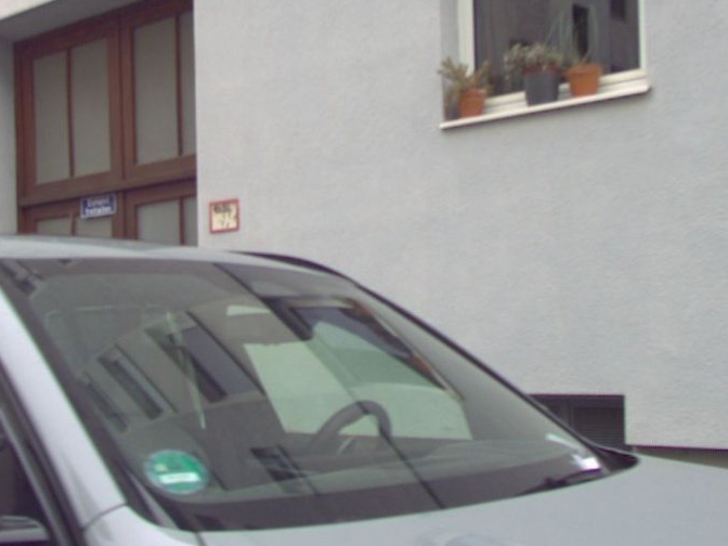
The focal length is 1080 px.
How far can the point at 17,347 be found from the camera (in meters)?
2.53

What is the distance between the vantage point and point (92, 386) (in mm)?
2908

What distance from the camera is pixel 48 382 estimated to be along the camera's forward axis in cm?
268

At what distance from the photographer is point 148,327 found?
1.84m

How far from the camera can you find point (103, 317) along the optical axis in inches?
69.7

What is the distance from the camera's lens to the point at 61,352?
8.70 feet

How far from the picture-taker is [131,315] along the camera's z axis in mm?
1848

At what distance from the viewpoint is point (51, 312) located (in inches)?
68.2

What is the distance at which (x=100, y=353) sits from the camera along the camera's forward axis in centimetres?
278
